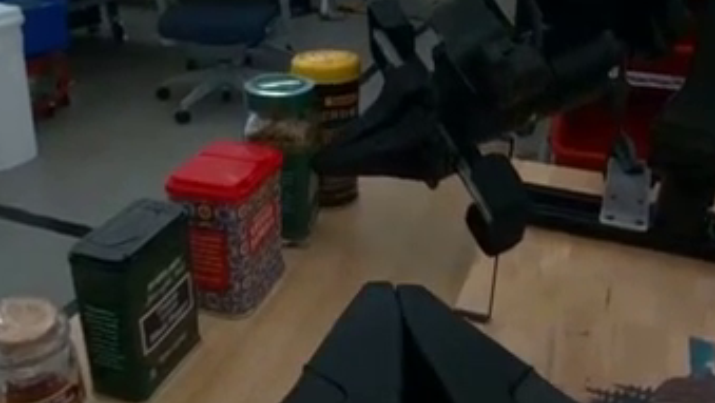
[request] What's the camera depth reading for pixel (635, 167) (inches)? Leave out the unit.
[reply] 34.1
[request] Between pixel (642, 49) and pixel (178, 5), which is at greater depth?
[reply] pixel (178, 5)
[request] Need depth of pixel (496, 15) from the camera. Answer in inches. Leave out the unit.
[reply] 14.9
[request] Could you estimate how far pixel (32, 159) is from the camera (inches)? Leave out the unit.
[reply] 108.5
